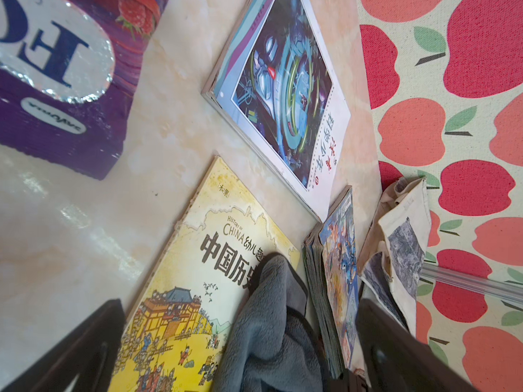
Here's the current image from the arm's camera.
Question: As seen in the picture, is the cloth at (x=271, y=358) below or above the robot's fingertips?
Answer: below

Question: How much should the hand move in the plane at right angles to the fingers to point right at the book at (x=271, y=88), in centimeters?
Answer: right by 3.1 cm; up by 5.1 cm

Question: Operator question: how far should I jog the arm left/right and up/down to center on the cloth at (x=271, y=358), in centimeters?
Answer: right by 2.7 cm; down by 14.1 cm

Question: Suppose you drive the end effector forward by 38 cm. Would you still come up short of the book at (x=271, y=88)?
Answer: no

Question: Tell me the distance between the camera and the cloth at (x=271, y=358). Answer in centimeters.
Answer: 20.9 cm

